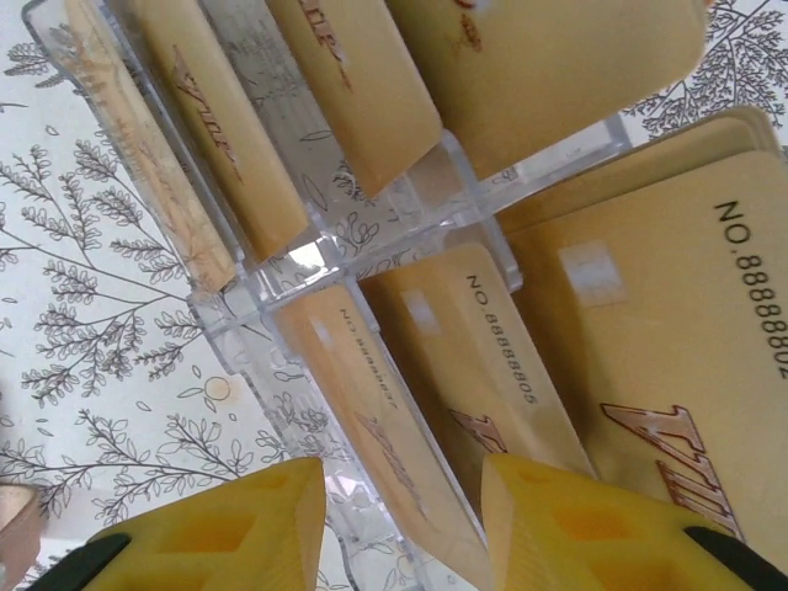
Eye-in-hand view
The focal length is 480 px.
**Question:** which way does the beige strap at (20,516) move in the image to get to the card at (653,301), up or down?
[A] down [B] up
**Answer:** B

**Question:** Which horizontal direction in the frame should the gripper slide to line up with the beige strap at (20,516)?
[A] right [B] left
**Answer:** B

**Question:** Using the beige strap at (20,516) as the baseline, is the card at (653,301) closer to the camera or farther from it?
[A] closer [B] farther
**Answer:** A

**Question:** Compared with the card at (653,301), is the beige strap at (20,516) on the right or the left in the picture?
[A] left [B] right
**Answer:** A

